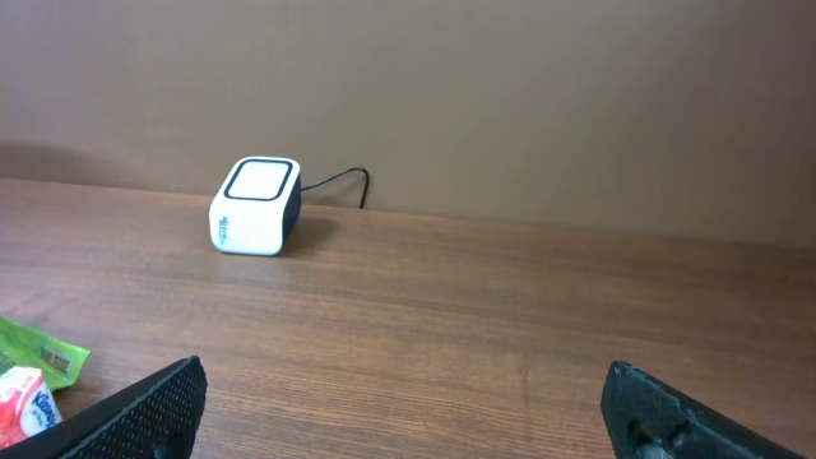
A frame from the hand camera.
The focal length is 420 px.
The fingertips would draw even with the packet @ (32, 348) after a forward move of 17.3 centimeters.
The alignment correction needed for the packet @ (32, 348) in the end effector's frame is 28.6 centimeters to the left and 14.3 centimeters down.
